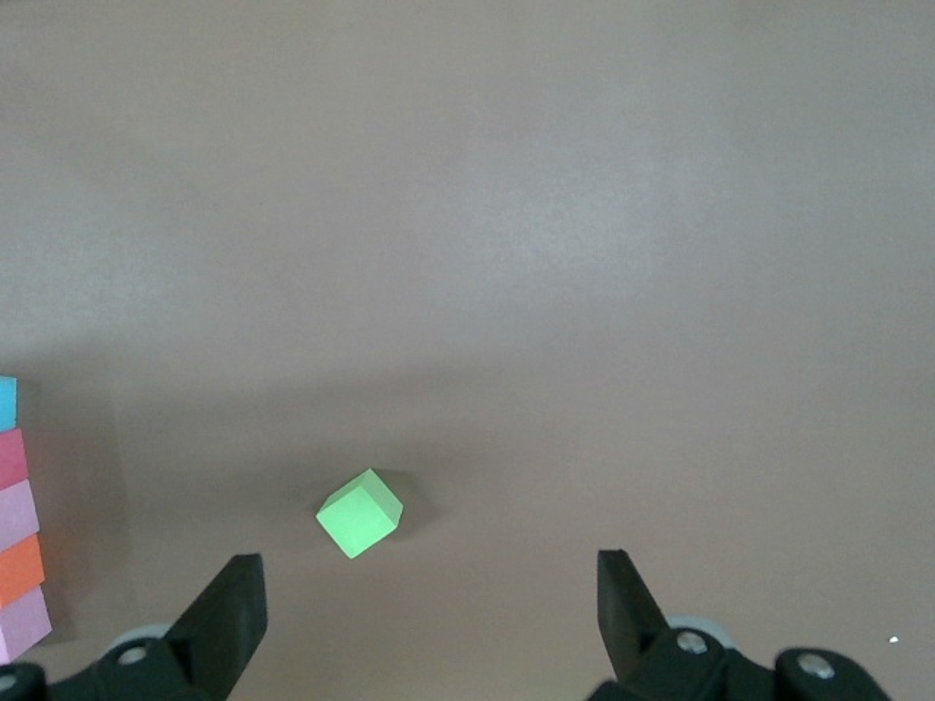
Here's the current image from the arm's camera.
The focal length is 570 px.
Prompt: Could you tell me whether the green cube would fit into a gap 0.03 m wide?
A. Yes B. No
Response: B.

